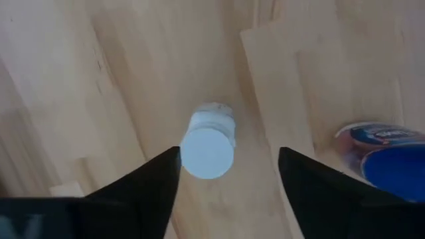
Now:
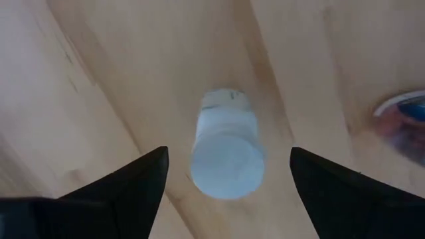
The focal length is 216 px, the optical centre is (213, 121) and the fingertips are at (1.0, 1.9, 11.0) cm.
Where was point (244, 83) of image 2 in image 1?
[233, 101]
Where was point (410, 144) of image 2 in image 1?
[358, 161]
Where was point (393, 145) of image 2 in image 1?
[347, 161]
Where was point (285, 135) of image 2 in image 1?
[263, 145]
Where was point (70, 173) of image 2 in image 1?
[79, 160]
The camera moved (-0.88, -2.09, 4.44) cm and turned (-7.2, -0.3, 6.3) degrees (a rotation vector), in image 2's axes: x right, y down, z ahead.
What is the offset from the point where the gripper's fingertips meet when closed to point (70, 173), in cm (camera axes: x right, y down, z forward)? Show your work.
In image 1: (79, 160)
Lens distortion: small
With the camera's turn undone = (79, 160) rotated by (7.2, 0.3, -6.3) degrees = (87, 146)
Shift in y = 146 − 173 = -27 px
Pixels from centre = 146 − 121 = 25 px
Depth = (focal length × move down − pixels from centre × move ahead) ÷ shift = (216 × (-2.09) − 25 × 4.44) ÷ (-27) = (-451.44 − 111) ÷ (-27) = -562.44 ÷ (-27) = 20.8 cm
Right of the camera ≈ -14.0 cm
Down from the camera ≈ 5.1 cm
From the fingertips = (right, down, depth) − fingertips = (-14.0, 5.1, 20.8) − (1.0, 1.9, 11.0) = (-15.0, 3.2, 9.8) cm
Between the fingers? no
